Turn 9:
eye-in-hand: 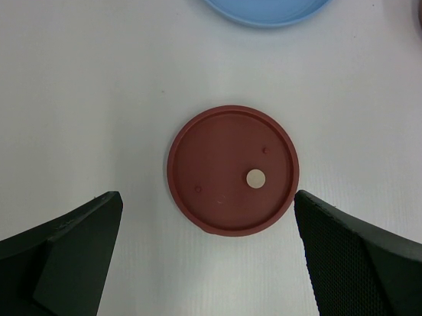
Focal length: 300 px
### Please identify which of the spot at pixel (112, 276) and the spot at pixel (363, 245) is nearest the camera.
It's the spot at pixel (363, 245).

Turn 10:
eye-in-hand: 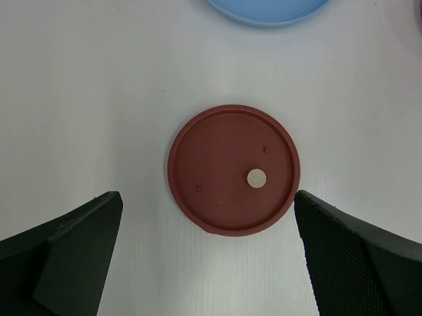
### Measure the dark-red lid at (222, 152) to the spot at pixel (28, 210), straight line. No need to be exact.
Just about 9 inches.

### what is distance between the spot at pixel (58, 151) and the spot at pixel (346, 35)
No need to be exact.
Somewhere around 14 inches.

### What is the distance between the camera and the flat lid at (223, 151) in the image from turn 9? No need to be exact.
Around 13 inches.

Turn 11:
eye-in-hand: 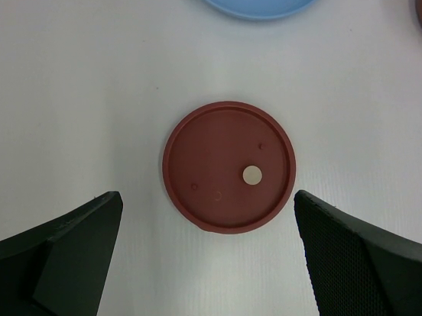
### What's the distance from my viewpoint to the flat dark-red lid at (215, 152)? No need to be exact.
The depth is 13 inches.

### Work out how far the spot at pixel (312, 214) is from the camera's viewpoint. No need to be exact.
I'd say 5 inches.

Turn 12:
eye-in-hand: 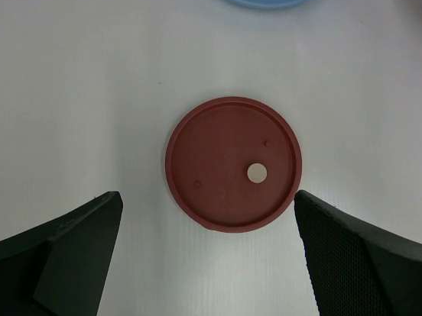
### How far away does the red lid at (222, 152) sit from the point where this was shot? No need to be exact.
That's 13 inches.

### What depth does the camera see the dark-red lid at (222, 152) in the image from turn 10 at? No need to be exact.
About 13 inches.

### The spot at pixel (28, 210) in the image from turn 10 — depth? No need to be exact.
It's about 12 inches away.

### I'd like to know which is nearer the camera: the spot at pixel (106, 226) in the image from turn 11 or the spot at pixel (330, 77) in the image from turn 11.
I'd say the spot at pixel (106, 226) in the image from turn 11.

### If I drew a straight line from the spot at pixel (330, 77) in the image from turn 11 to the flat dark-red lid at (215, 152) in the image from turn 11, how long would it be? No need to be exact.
Close to 6 inches.

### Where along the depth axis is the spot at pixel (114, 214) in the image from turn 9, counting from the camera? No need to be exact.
Around 6 inches.

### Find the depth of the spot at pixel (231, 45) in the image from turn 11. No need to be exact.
About 14 inches from the camera.

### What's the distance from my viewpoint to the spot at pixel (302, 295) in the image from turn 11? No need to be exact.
The camera is 13 inches from the spot at pixel (302, 295) in the image from turn 11.

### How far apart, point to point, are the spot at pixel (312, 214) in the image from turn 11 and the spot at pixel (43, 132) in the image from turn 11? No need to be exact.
~12 inches

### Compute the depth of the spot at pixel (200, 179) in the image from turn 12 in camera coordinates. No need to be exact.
Estimated at 13 inches.

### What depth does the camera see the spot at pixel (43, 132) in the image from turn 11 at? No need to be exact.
Roughly 13 inches.

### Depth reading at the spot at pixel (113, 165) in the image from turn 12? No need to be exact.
It's 13 inches away.

